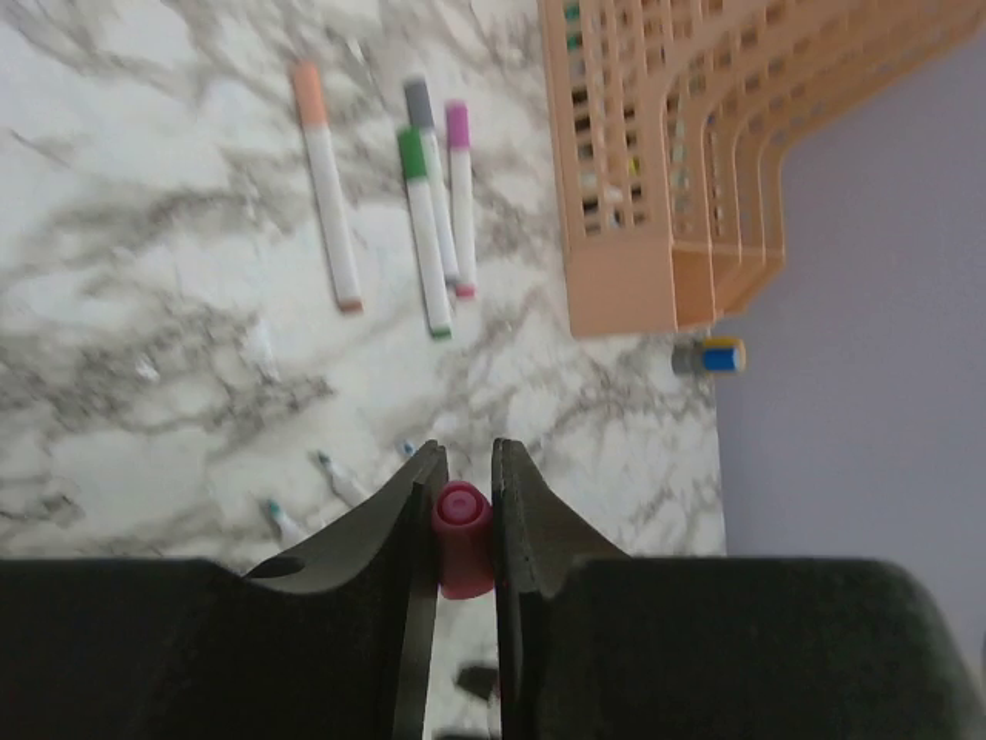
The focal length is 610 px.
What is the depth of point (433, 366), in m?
0.366
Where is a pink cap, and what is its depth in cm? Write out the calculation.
Position in the image: (456, 114)
Opposite edges: (456, 102), (459, 146)
Size in pixels = √((459 − 456)² + (146 − 102)²) = 44 px
True size ≈ 2.9 cm
Distance = focal length × true size ÷ size in pixels = 610 × 2.9 ÷ 44 = 40.2 cm
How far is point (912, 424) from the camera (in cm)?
64.6
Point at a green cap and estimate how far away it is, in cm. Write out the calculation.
Position in the image: (409, 137)
Opposite edges: (407, 129), (416, 177)
Size in pixels = √((416 − 407)² + (177 − 129)²) = 49 px
True size ≈ 2.8 cm
Distance = focal length × true size ÷ size in pixels = 610 × 2.8 ÷ 49 = 34.9 cm
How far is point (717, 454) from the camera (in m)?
0.748
